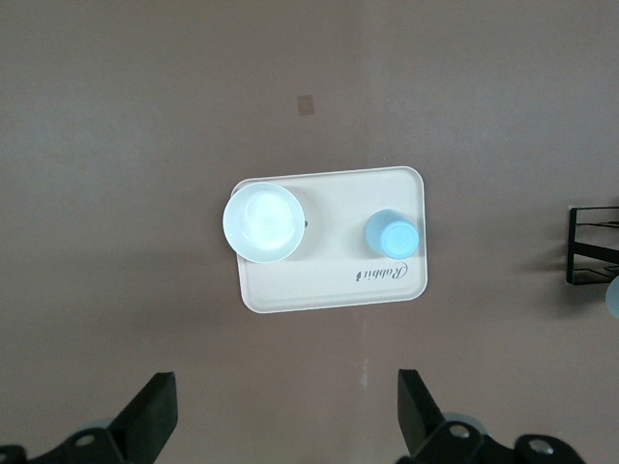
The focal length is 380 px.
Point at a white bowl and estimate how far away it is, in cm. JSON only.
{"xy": [263, 215], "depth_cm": 58.1}
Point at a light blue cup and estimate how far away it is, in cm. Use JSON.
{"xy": [392, 236], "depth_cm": 52.4}
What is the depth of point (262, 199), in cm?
57.5
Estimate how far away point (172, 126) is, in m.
0.577
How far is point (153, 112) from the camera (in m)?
0.573
